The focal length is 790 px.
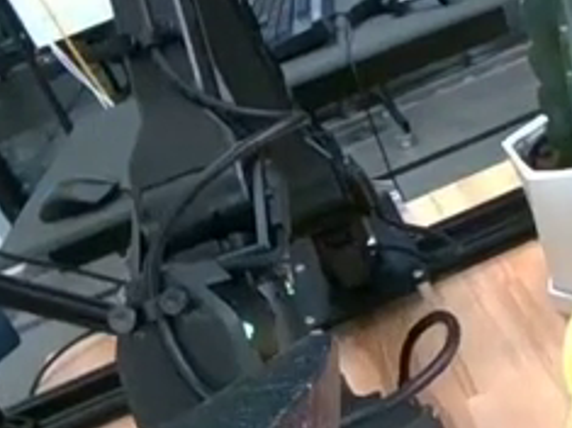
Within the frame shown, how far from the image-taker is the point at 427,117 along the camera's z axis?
3.336 metres

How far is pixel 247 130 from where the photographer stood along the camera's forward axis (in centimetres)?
44.7

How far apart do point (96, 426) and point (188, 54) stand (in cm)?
44.9

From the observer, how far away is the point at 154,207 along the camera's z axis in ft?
1.422

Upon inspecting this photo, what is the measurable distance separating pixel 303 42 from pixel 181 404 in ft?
2.662

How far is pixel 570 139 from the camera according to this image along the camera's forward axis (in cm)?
53.8

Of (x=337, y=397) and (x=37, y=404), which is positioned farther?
(x=37, y=404)

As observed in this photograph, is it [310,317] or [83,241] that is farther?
[83,241]

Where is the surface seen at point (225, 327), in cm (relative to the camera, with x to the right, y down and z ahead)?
(-2.5, 5.0, 35.4)

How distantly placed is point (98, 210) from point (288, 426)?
1.080 metres

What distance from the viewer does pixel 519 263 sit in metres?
0.699

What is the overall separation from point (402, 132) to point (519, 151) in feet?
9.056

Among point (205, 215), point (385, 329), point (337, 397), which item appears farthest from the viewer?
point (385, 329)

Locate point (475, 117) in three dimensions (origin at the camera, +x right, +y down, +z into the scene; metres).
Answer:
(0.776, -0.392, 3.137)

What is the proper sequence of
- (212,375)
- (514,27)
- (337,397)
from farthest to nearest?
(514,27) → (212,375) → (337,397)

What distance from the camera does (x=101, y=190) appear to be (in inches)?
45.18

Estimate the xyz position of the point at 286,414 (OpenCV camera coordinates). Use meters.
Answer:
(0.000, 0.020, 0.079)

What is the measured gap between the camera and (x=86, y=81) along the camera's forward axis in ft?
11.840

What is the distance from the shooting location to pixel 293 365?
0.297ft

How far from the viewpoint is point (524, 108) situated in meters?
3.050

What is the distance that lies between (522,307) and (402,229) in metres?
0.176

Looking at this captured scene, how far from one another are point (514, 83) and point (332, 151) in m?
2.786

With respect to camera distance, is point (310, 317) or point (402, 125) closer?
point (310, 317)
